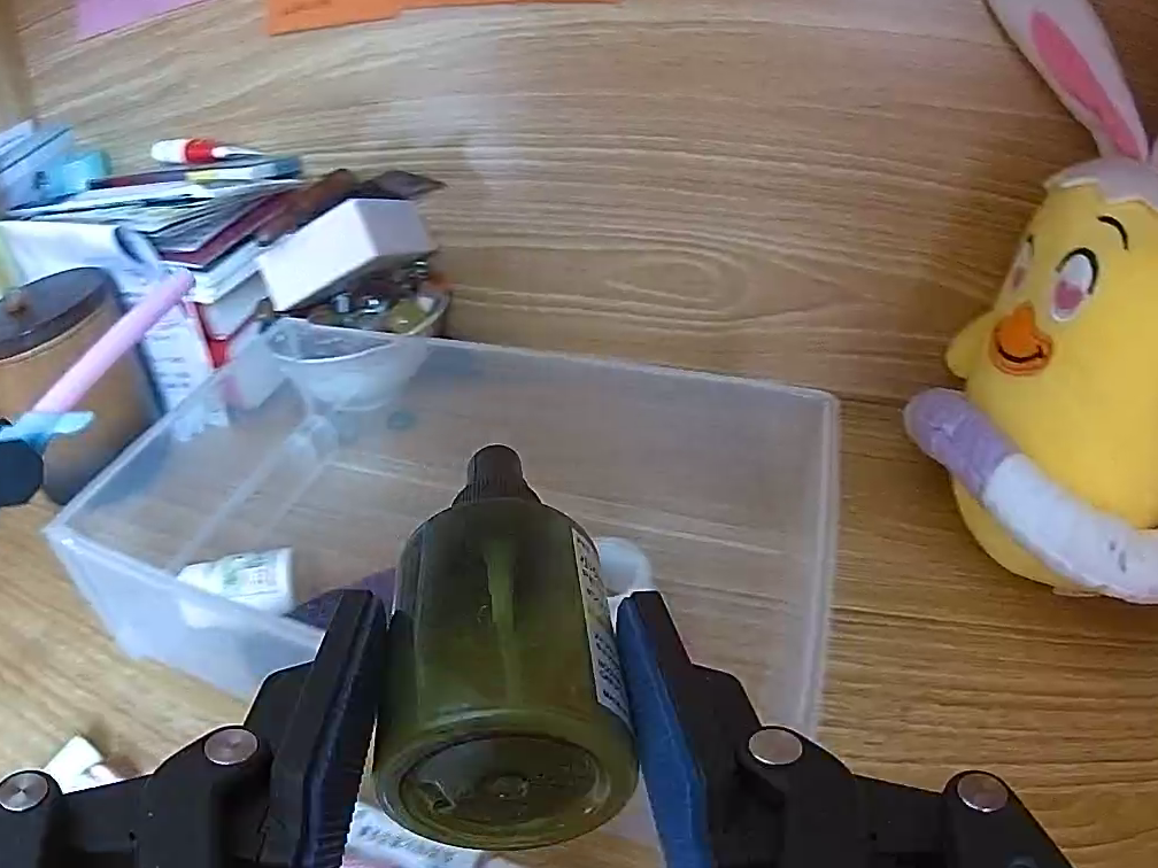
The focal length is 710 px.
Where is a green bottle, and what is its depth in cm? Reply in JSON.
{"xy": [506, 715], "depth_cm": 8.6}
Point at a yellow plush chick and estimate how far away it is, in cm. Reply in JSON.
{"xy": [1093, 429], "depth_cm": 17.8}
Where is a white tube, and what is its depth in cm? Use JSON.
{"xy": [378, 839], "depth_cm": 18.6}
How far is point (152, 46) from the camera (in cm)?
38.8
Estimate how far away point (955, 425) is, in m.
0.22
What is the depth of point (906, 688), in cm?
21.9
